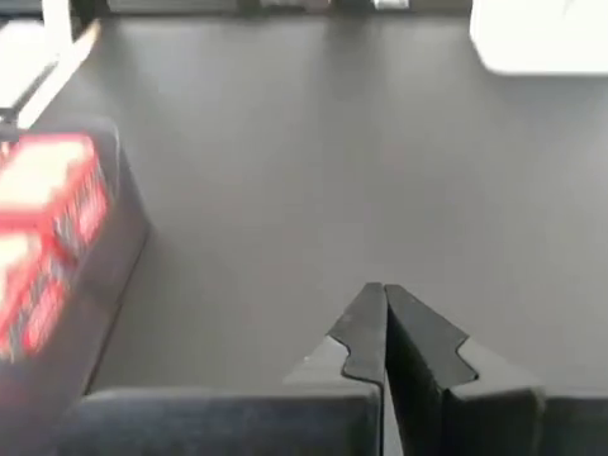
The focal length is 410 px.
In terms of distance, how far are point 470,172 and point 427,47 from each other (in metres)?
0.248

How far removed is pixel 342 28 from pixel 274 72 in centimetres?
14.8

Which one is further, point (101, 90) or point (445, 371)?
point (101, 90)

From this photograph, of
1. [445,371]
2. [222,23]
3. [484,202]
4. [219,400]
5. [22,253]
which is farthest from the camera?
[222,23]

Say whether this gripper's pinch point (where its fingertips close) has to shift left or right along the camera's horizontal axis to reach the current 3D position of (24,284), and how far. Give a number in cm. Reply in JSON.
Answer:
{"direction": "left", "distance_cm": 15.4}

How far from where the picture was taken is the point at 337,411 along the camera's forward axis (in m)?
0.035

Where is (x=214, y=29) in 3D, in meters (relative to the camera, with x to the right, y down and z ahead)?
(-0.122, -0.275, 0.587)

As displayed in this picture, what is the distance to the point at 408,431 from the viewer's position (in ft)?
0.250

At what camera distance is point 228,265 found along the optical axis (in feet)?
1.016

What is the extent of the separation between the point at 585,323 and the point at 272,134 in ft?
1.018

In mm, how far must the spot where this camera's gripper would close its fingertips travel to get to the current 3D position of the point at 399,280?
189

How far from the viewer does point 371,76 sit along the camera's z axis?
0.481 m

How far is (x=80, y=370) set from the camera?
247mm

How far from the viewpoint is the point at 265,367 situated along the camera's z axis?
0.255 m

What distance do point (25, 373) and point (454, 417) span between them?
0.726ft

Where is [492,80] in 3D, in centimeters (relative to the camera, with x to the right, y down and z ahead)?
(22.1, -17.3, 46.4)

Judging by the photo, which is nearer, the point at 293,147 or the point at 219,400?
the point at 219,400

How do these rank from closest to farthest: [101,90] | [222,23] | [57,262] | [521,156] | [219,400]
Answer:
[219,400]
[57,262]
[521,156]
[101,90]
[222,23]

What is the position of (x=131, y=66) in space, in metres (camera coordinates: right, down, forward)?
(-0.209, -0.197, 0.525)

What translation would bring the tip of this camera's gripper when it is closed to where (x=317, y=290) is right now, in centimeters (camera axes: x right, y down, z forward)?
(-1.2, 2.5, 18.2)

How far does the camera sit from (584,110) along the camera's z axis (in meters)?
0.414

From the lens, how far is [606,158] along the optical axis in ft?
1.185

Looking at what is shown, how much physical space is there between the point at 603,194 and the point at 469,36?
0.314 metres

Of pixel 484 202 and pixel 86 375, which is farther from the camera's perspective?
pixel 484 202

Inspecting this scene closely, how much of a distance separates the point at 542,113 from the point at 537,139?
0.051 metres

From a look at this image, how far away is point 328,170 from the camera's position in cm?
37.4

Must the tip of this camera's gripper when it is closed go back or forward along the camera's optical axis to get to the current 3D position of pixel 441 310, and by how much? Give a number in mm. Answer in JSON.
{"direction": "forward", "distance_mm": 163}
